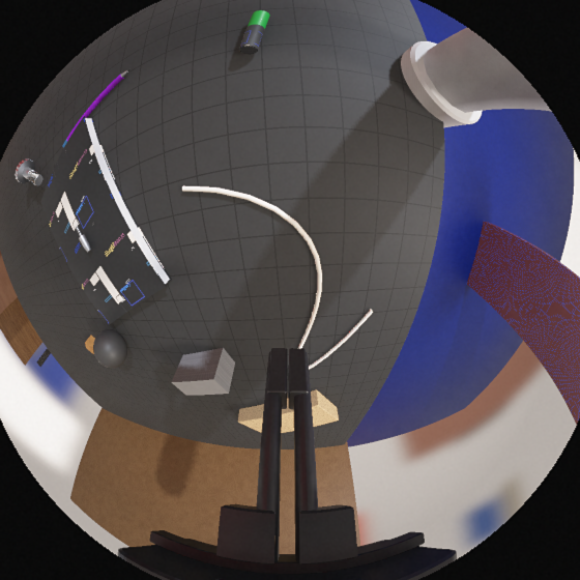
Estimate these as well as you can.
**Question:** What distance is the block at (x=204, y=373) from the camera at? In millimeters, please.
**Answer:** 194 mm.

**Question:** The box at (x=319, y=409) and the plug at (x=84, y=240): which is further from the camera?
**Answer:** The box.

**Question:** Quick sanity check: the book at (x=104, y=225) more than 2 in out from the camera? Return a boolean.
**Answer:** True

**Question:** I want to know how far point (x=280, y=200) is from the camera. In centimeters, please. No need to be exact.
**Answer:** 14 cm.

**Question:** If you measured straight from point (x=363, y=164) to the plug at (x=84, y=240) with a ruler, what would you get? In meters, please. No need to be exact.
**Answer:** 0.28 m.

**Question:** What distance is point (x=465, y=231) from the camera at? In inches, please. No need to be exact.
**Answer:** 34 in.

